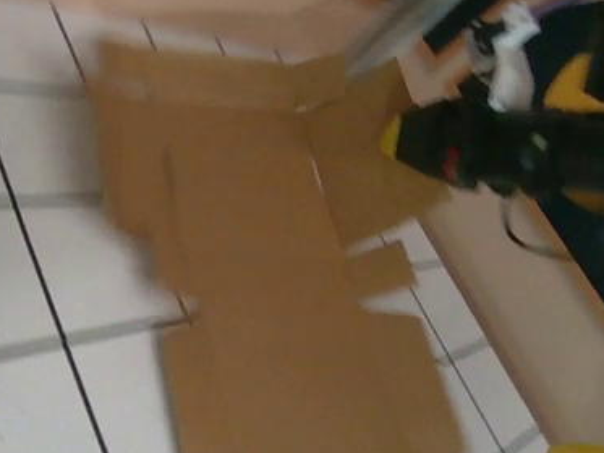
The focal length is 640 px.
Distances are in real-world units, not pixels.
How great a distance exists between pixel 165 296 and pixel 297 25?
418mm

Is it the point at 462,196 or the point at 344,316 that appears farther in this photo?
the point at 462,196

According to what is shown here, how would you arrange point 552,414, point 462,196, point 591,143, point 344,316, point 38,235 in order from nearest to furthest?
point 38,235, point 591,143, point 344,316, point 552,414, point 462,196

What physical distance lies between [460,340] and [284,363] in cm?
28.4

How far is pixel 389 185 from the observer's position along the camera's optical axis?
1.817 ft

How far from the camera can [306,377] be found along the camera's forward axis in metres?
0.474

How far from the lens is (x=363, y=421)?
0.480 m

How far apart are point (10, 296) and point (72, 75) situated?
21.8cm

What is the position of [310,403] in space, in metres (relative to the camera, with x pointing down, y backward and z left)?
(0.128, -0.463, -0.005)

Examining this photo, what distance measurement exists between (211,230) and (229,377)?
12.0 centimetres

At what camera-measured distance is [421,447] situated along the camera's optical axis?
19.31 inches

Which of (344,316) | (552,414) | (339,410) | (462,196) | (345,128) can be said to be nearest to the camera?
(339,410)

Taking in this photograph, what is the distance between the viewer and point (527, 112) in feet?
1.552

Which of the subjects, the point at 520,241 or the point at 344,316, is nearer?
the point at 344,316

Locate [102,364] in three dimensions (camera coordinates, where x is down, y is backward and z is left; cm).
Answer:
(8.5, -37.8, 12.2)

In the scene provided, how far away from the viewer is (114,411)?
0.366 meters

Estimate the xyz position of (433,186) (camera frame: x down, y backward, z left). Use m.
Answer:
(-0.031, -0.530, -0.103)

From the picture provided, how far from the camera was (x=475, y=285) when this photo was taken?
769 mm

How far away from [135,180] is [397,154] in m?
0.208

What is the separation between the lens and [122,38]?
57.3cm

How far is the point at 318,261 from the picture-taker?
0.548m

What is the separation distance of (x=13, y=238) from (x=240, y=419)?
0.621ft
